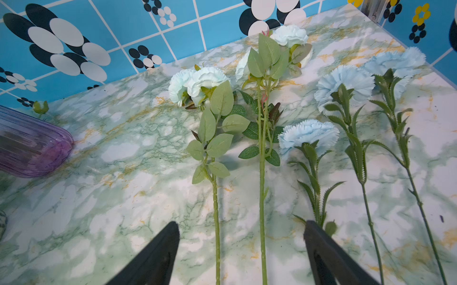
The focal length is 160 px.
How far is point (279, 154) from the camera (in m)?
0.235
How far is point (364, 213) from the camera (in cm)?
18.0
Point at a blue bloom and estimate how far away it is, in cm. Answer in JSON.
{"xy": [310, 131], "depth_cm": 18.8}
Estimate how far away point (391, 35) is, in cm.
37.5
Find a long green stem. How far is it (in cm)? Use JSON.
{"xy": [370, 223], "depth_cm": 17.3}
